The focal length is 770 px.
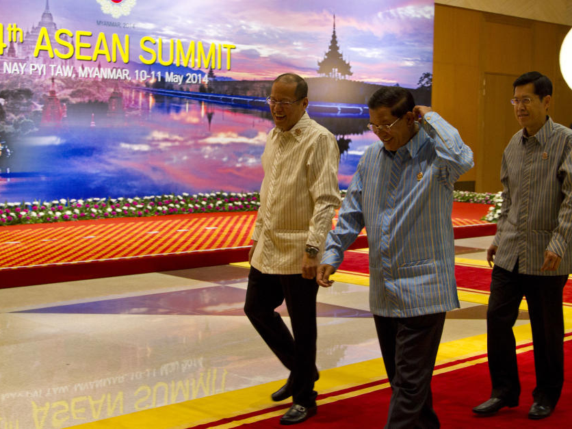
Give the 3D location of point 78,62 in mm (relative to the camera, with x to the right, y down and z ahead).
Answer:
(-2995, -2191, 10989)

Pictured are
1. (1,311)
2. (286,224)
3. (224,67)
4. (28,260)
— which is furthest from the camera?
(224,67)

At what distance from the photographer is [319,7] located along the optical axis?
14.3 meters

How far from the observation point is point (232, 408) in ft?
11.1

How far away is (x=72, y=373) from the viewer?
3.96 meters

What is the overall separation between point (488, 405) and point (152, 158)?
30.4ft

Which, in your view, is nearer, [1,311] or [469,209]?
[1,311]

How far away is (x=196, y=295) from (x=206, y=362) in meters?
2.10

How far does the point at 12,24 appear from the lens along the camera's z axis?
10372 millimetres

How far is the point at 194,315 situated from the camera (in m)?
5.50

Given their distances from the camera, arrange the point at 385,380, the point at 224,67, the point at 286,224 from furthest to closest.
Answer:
1. the point at 224,67
2. the point at 385,380
3. the point at 286,224

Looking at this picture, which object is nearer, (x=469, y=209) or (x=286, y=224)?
(x=286, y=224)

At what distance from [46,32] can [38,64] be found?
47cm

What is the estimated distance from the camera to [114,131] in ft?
37.8

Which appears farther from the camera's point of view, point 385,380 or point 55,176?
point 55,176

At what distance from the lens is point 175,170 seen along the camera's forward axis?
1218 centimetres

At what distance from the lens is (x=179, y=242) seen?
8517 mm

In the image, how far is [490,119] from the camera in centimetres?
1775

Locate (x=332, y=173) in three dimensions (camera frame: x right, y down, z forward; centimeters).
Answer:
(19, -17, 323)

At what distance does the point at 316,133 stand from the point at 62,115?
27.7 feet

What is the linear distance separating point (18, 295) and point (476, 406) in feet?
13.8

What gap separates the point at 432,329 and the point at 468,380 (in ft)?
4.44

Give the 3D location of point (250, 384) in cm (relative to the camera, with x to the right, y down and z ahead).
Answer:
(-18, 84, 380)
